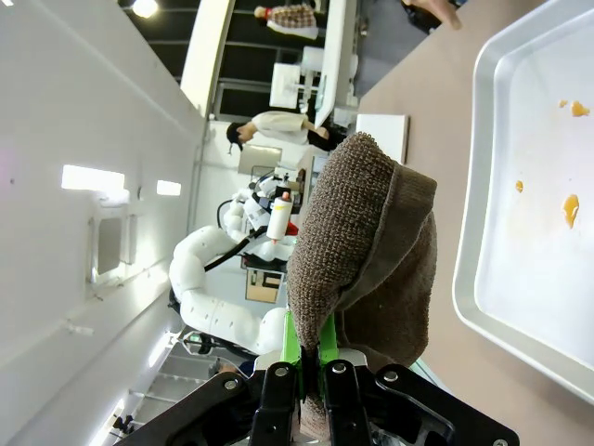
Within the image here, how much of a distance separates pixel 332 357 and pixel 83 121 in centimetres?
271.4

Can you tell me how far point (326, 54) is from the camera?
80.20 inches

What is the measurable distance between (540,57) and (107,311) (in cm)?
337.0

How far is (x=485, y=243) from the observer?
373mm

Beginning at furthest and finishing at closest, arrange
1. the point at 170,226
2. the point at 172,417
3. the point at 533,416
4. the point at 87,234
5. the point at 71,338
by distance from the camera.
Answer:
the point at 170,226 → the point at 87,234 → the point at 71,338 → the point at 533,416 → the point at 172,417

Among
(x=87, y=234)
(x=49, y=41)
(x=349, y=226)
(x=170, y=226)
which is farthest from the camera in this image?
(x=170, y=226)

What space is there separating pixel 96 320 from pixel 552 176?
10.456 feet

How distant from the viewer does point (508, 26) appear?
29.3cm

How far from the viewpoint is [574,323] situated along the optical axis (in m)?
0.216

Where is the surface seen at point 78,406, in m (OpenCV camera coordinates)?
(-1.803, 1.456, 2.108)

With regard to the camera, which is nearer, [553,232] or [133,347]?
[553,232]

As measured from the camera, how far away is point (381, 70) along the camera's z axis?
133.28 inches

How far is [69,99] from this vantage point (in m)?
1.854

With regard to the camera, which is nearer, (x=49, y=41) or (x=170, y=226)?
(x=49, y=41)

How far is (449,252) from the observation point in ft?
1.540

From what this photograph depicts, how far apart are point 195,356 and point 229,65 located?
4688mm

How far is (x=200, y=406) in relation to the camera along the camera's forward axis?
0.089m

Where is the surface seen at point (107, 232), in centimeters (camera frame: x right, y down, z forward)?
(-171.0, 2.6, 273.3)

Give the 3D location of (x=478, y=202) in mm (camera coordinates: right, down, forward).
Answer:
(225, -34, 380)

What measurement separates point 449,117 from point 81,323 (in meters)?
2.855

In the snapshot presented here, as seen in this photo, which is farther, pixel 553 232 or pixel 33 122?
pixel 33 122

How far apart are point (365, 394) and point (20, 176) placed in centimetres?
219.8

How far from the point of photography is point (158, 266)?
4.129 m
